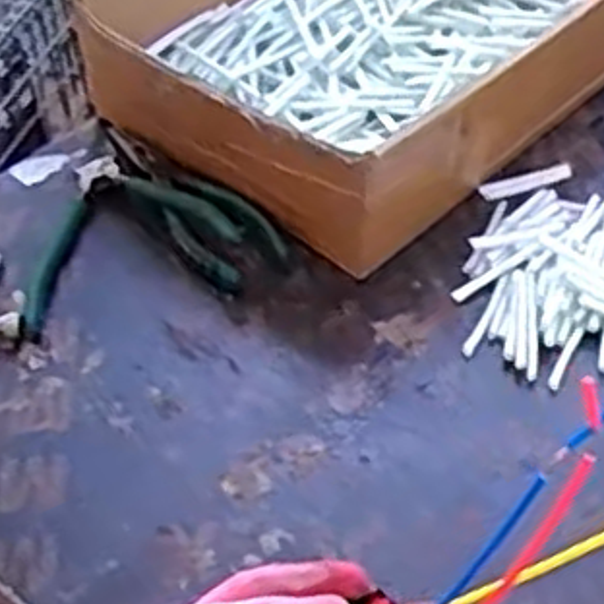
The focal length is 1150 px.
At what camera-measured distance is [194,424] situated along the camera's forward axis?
1.964ft

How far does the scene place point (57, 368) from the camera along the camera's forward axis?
625 millimetres

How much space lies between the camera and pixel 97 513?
56.3 cm

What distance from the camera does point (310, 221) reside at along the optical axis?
66.2cm

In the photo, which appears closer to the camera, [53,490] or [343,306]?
[53,490]

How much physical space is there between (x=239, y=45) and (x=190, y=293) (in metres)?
0.213

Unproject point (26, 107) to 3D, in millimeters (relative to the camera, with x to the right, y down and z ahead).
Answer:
(-302, -214, 1286)

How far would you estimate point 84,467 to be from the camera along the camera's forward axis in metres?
0.586

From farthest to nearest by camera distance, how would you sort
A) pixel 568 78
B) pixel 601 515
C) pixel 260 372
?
pixel 568 78, pixel 260 372, pixel 601 515

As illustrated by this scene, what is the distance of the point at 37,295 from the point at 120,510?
0.544ft

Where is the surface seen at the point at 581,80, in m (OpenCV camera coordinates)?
(0.182, -0.144, 0.738)

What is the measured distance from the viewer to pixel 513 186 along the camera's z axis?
717 millimetres

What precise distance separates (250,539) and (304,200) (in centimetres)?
20.0

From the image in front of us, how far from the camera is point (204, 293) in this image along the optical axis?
0.659m

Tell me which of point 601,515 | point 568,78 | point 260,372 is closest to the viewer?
point 601,515

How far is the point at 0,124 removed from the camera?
4.225 feet

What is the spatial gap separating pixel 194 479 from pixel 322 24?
1.194ft

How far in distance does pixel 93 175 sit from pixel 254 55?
0.141m

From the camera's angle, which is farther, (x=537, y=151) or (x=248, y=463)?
(x=537, y=151)

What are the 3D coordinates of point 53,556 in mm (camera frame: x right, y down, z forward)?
(-115, 118, 547)

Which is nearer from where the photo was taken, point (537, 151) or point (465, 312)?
point (465, 312)

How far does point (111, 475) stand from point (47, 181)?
0.760 feet

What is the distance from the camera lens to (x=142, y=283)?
0.674 m
